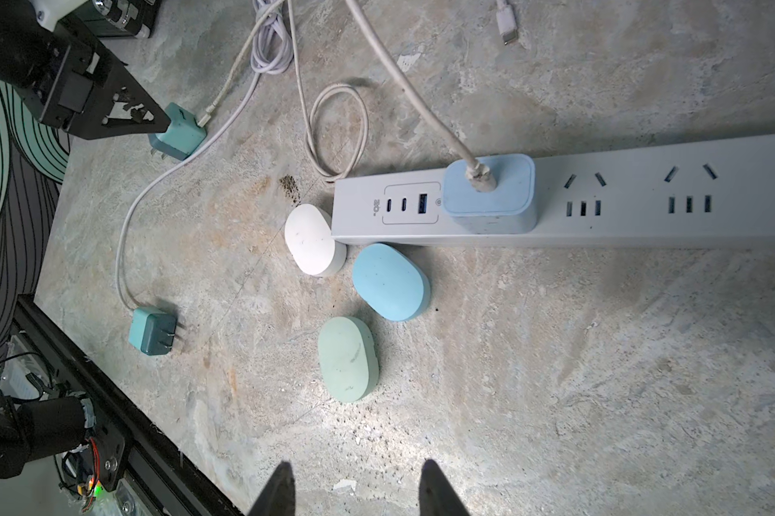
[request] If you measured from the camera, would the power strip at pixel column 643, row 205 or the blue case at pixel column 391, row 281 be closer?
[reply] the power strip
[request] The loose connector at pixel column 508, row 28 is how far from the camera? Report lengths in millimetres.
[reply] 237 mm
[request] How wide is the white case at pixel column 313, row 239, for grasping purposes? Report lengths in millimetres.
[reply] 38 mm
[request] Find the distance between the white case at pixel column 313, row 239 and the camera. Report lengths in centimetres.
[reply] 27.0 cm
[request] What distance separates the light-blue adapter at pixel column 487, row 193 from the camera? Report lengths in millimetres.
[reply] 166 mm
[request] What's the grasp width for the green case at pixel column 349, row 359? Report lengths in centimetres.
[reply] 4.3 cm
